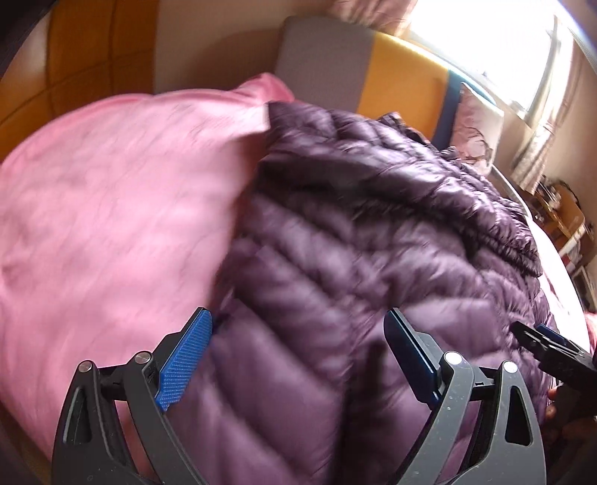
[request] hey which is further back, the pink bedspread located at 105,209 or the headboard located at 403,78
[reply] The headboard
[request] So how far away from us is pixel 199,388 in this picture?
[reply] 92 mm
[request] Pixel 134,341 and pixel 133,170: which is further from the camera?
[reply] Pixel 133,170
